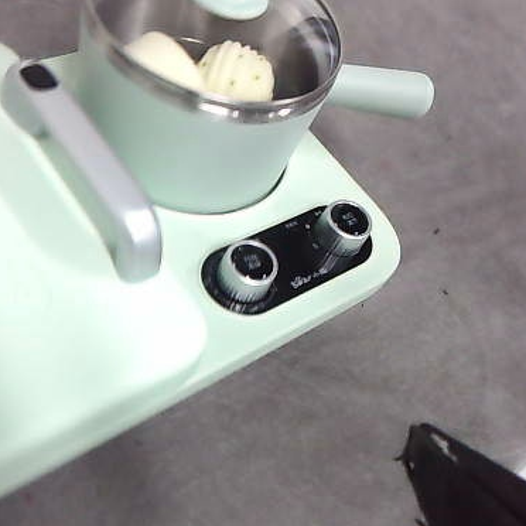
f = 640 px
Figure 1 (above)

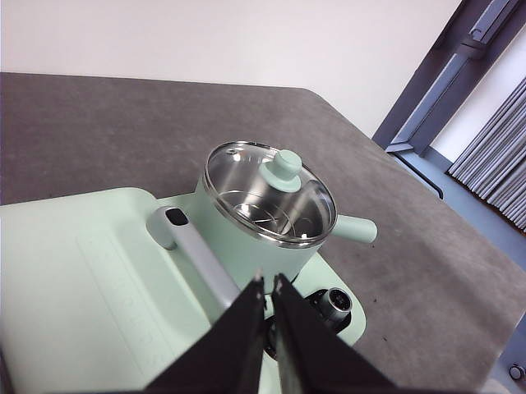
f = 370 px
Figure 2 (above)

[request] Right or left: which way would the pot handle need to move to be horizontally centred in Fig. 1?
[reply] Left.
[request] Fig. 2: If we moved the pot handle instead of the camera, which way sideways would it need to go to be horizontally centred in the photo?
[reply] Left.
